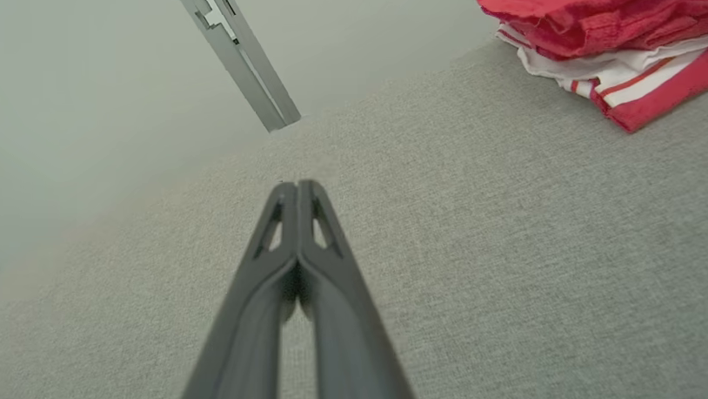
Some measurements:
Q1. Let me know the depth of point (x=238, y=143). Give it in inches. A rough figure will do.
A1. 34in

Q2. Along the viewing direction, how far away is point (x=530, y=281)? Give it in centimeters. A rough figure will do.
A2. 23cm

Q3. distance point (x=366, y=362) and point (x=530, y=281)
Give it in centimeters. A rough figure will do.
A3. 19cm

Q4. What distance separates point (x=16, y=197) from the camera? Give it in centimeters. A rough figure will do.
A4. 90cm

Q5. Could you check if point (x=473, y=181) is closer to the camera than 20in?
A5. yes

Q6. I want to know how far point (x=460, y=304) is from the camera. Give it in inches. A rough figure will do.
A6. 9in

